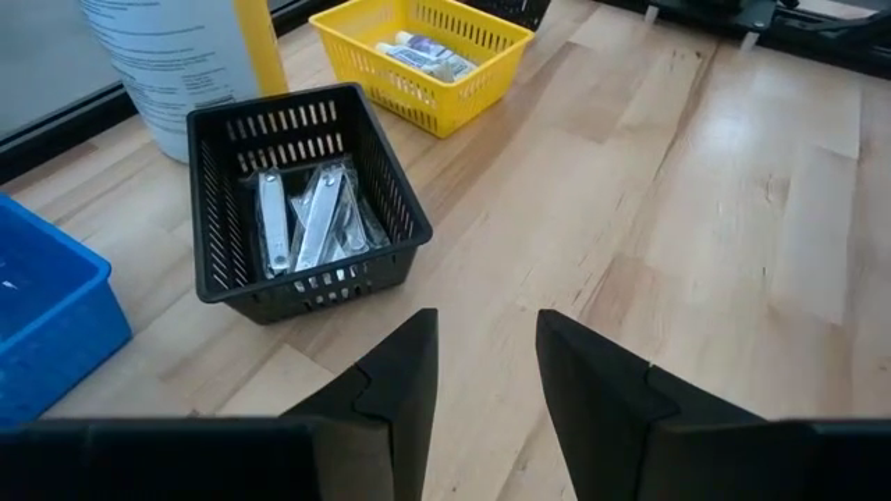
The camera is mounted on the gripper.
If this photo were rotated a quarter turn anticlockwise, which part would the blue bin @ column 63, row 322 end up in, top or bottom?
Bottom.
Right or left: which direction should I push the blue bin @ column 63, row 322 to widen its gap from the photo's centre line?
Left.
